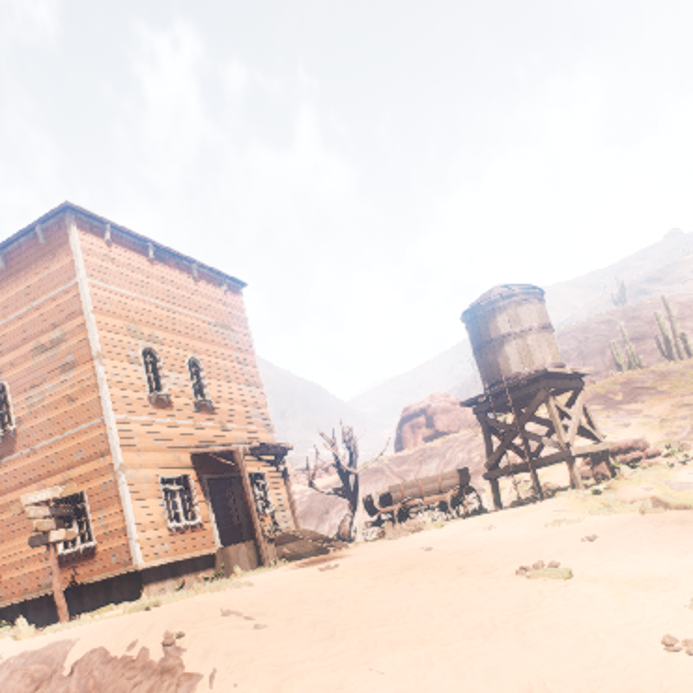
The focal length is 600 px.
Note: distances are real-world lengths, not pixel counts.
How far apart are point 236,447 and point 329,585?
7.79 meters

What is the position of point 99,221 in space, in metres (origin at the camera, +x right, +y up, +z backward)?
(-7.27, 3.50, -18.61)

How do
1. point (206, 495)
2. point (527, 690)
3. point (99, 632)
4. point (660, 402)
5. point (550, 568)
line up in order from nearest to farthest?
point (527, 690)
point (99, 632)
point (550, 568)
point (206, 495)
point (660, 402)

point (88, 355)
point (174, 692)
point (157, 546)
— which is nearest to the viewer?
point (174, 692)

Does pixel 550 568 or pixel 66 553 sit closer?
pixel 550 568

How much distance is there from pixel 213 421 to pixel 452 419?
1313 inches

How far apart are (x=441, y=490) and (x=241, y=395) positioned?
8.28 m

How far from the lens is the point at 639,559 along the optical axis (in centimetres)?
960

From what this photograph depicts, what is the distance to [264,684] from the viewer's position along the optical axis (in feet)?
20.3

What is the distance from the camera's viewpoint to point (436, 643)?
6.95m

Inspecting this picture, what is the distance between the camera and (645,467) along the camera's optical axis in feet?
54.7

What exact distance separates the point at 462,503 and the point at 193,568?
829 centimetres

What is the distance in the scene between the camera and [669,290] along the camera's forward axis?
77.5m

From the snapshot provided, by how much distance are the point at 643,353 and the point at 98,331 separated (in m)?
54.9

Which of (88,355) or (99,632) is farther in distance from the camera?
(88,355)

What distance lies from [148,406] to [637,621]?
14180mm

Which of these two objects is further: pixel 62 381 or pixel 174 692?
pixel 62 381

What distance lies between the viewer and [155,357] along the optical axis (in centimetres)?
1867

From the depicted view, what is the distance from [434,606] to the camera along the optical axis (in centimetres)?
845

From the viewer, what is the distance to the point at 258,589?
34.9 ft

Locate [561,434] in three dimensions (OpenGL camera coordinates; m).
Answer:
(5.94, -2.51, -16.22)

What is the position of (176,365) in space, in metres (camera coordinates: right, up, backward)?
(-5.42, -0.74, -19.30)

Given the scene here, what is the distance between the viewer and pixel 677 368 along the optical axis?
112 ft
